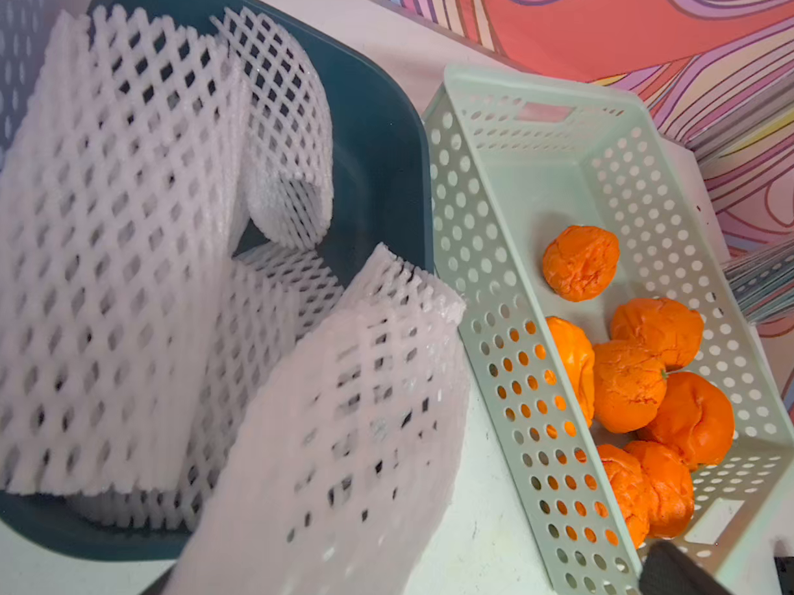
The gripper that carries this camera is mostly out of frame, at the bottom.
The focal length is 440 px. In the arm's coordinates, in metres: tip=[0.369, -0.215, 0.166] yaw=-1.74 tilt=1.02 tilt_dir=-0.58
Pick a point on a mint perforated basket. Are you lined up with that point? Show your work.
Mint perforated basket: at (485, 342)
Spot straight below the gripper: (260, 548)
Gap right in the image: about 0.119 m
Gap up in the image: about 0.115 m
Image right, in the arm's axes = (cos(yaw), sin(yaw)) = (cos(-1.74), sin(-1.74)) = (-0.168, -0.986)
Image up, in the arm's axes = (-sin(yaw), cos(yaw)) = (0.986, -0.168)
Move = gap right * image right + gap up * image up = 0.119 * (-0.168, -0.986) + 0.115 * (0.986, -0.168) = (0.093, -0.137) m
New position = tip + move = (0.369, -0.215) + (0.093, -0.137) = (0.462, -0.352) m
Length of the move = sqrt(0.093^2 + (-0.137)^2) = 0.166 m
Lined up (within 0.02 m)? 0.166 >= 0.02, so no
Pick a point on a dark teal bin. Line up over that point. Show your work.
Dark teal bin: at (378, 141)
Spot straight below the gripper: (260, 548)
Gap right in the image: about 0.030 m
Gap up in the image: about 0.225 m
Image right, in the arm's axes = (cos(yaw), sin(yaw)) = (cos(-1.74), sin(-1.74)) = (-0.168, -0.986)
Image up, in the arm's axes = (-sin(yaw), cos(yaw)) = (0.986, -0.168)
Move = gap right * image right + gap up * image up = 0.030 * (-0.168, -0.986) + 0.225 * (0.986, -0.168) = (0.217, -0.067) m
New position = tip + move = (0.369, -0.215) + (0.217, -0.067) = (0.586, -0.282) m
Length of the move = sqrt(0.217^2 + (-0.067)^2) = 0.227 m
Lined up to begin with (within 0.02 m)? 0.227 >= 0.02, so no
